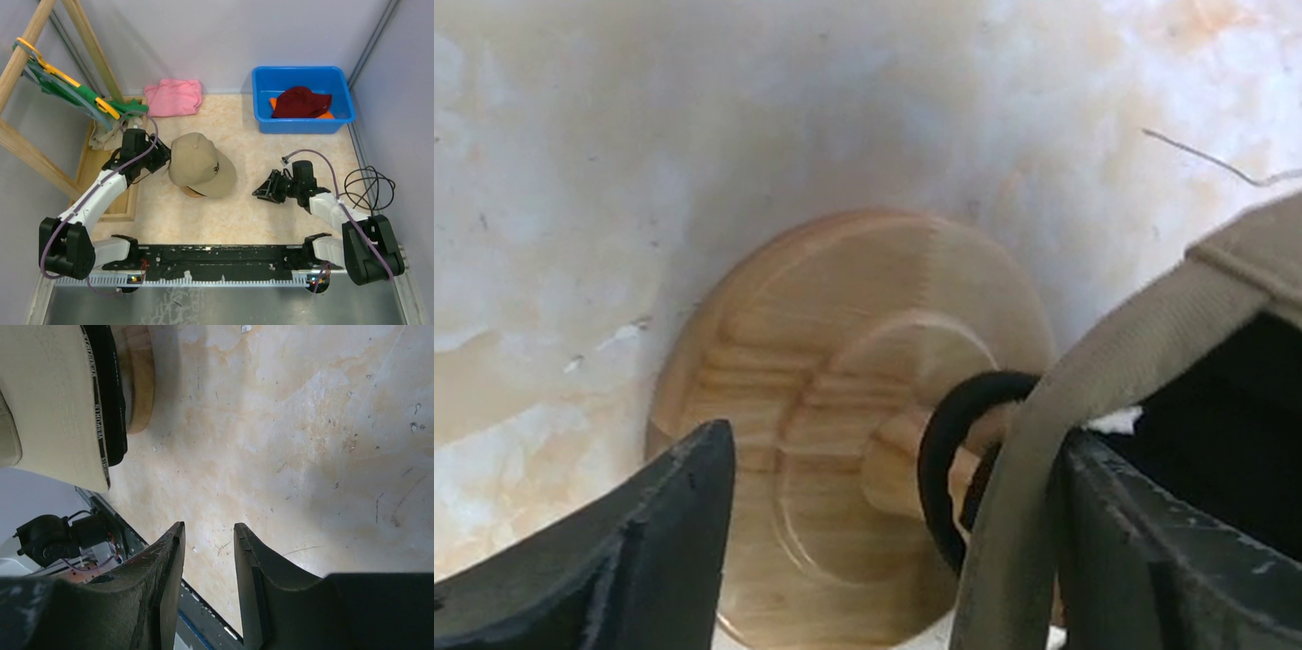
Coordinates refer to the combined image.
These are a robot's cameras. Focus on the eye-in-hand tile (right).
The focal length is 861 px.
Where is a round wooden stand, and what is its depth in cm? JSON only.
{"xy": [811, 400], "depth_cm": 25.5}
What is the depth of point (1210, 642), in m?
0.075
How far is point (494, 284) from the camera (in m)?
0.221
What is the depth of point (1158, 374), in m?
0.140
